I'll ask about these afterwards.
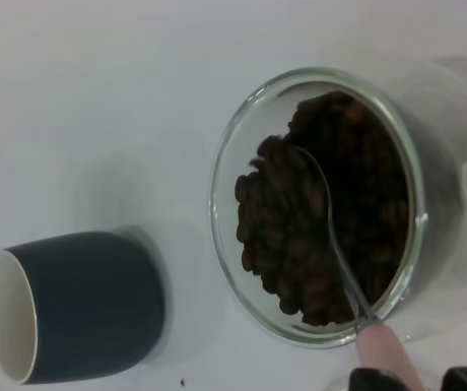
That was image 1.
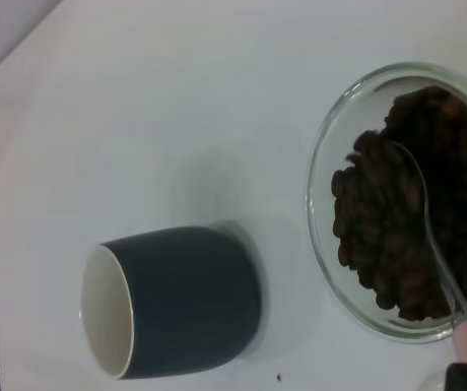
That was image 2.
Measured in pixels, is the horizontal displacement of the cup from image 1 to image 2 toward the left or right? Right.
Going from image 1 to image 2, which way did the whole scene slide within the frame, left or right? Right.
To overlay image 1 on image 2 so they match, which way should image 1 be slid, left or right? Right.
